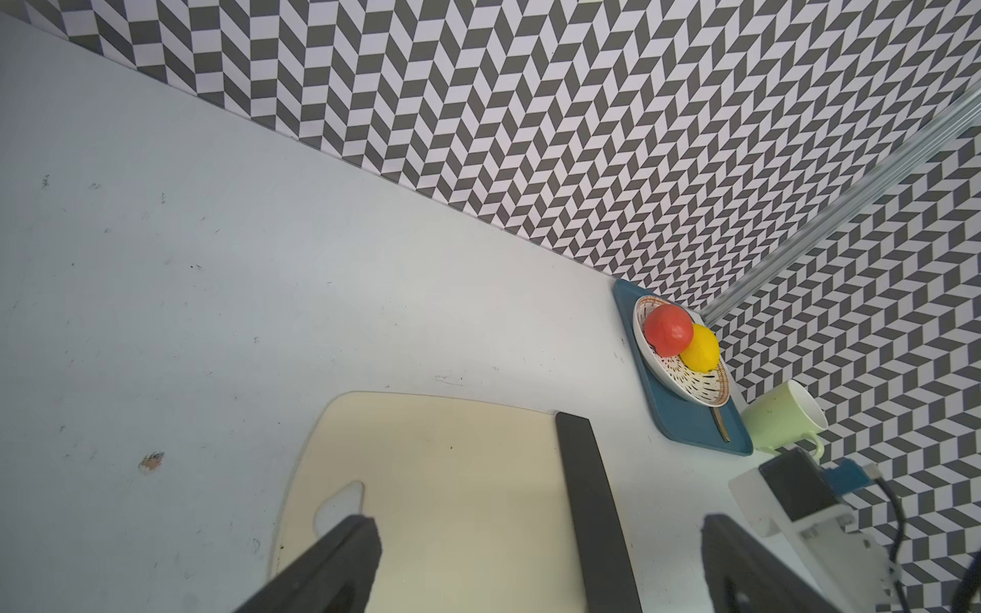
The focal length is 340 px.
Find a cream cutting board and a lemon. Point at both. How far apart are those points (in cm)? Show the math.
Cream cutting board: pixel (458, 465), depth ≈ 30.7 cm
Lemon: pixel (700, 356), depth ≈ 56.7 cm
Offset in the image plane ≈ 36.9 cm
Depth offset = 56.7 − 30.7 = 26.0 cm
Distance = √(offset in the image plane² + depth offset²) = √(36.9² + 26.0²) = 45.1 cm
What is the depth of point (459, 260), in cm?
48.9
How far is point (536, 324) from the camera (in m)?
0.495
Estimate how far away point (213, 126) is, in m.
0.394
